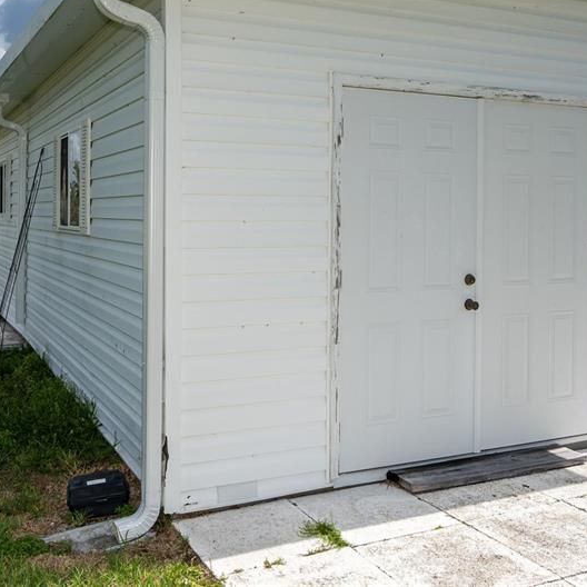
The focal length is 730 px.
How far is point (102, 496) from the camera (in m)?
3.379
